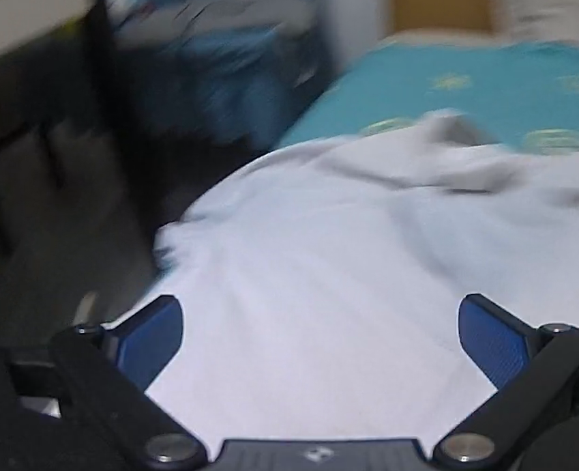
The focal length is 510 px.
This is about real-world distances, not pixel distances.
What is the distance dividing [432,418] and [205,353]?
6.33 inches

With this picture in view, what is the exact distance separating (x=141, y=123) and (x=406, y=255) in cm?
58.3

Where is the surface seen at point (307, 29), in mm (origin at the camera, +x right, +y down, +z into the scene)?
(34, -432, 1009)

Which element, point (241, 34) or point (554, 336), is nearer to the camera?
point (554, 336)

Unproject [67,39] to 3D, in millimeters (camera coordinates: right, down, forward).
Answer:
(-517, -434, 1022)

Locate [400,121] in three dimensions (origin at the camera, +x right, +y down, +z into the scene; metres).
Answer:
(0.140, -0.143, 0.620)

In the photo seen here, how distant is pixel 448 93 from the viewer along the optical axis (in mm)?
672

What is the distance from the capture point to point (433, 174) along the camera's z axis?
1.588ft

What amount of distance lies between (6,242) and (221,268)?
3.250ft

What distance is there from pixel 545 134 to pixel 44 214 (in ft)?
4.040

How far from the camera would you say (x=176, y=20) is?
100.0 centimetres

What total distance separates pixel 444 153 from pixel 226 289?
25.9 cm

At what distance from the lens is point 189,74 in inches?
38.47

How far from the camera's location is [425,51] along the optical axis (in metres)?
0.805

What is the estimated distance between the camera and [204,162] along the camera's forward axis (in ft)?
4.235

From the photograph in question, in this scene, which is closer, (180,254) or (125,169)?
(180,254)

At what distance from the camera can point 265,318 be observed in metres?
0.372

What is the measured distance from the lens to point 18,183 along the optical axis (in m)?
1.441

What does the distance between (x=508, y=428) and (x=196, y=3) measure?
3.968 ft

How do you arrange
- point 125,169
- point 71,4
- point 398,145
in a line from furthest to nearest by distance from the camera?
1. point 125,169
2. point 71,4
3. point 398,145

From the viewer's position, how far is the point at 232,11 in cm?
101.9

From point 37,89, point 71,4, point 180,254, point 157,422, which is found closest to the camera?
point 157,422

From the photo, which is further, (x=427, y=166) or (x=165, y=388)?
(x=427, y=166)
